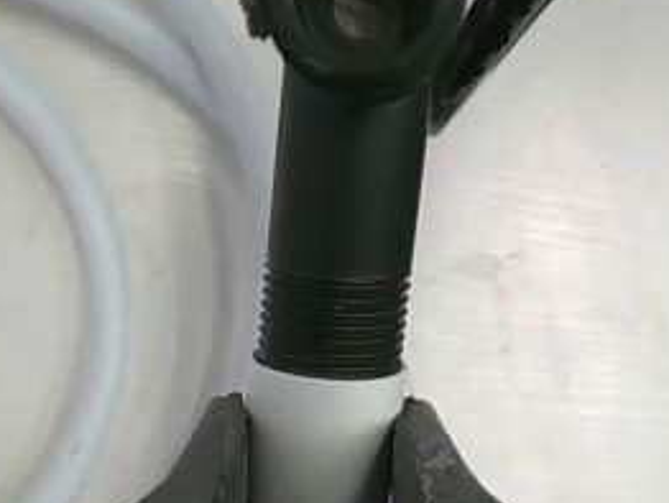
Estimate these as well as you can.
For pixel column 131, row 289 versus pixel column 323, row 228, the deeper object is pixel column 131, row 289.
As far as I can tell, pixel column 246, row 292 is 0.338 m from the camera.
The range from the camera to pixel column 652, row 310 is 0.362 m.
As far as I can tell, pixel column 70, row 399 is 0.322 m from the camera.
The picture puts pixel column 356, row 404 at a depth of 0.134 m.
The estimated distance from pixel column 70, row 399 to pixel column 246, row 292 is 0.067 m.
